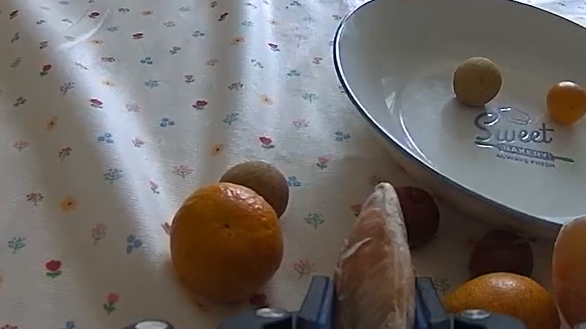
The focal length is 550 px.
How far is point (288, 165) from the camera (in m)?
0.240
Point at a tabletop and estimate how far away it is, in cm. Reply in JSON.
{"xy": [49, 81], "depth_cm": 23.4}
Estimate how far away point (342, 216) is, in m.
0.223
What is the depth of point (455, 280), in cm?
20.9
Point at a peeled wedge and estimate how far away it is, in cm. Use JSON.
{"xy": [371, 296], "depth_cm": 12.5}
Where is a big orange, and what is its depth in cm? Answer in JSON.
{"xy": [225, 243], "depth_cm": 16.5}
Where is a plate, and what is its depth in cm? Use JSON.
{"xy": [381, 67], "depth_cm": 28.1}
